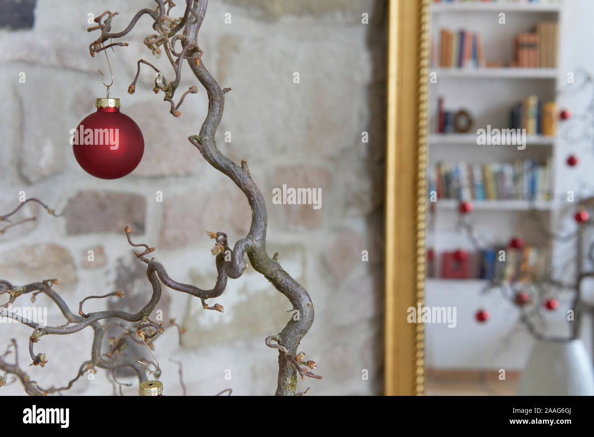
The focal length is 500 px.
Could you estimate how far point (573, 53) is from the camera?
934 mm

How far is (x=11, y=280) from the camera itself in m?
0.69

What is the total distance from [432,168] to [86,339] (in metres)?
0.66

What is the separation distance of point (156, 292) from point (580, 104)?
90cm

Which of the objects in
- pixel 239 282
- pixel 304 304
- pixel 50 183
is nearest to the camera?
pixel 304 304

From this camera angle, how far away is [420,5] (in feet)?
2.90

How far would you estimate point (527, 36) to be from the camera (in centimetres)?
92

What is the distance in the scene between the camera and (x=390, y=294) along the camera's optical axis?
0.94 metres

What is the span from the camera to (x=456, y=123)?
923mm

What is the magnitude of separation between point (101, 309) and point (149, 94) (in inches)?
13.1

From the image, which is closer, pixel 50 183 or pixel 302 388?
pixel 50 183

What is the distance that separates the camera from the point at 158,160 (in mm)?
779

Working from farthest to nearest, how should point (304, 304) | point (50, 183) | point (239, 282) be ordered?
1. point (239, 282)
2. point (50, 183)
3. point (304, 304)

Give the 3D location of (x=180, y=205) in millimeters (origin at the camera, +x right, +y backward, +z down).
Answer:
(-189, -807, -21)

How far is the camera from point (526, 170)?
941 mm

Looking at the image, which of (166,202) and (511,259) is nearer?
(166,202)

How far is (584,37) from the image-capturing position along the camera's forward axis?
3.04ft

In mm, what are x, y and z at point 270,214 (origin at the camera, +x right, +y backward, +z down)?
(-46, -864, -7)

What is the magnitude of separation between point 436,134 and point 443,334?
38 centimetres

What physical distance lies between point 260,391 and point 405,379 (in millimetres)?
280

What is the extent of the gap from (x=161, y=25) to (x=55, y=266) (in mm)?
476

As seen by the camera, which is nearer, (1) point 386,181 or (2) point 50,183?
(2) point 50,183

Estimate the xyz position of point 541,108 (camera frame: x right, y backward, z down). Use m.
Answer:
(0.46, -0.93, -0.21)
